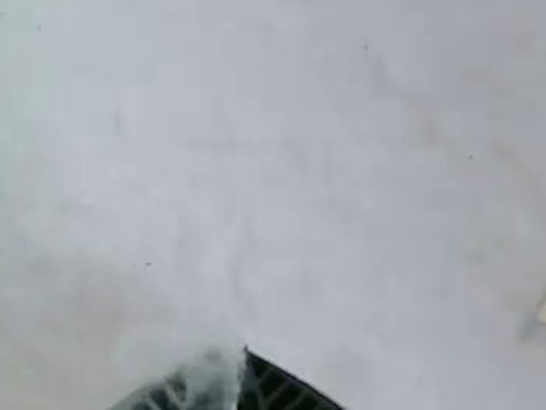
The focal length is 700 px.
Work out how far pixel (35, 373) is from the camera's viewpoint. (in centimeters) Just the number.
18.4
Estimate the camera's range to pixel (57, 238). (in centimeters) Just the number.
19.2
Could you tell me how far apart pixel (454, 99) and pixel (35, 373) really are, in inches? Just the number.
5.1
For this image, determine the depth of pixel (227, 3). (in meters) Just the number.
0.198
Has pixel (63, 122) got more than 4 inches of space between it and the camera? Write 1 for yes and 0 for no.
1
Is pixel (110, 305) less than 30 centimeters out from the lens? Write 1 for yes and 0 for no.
1
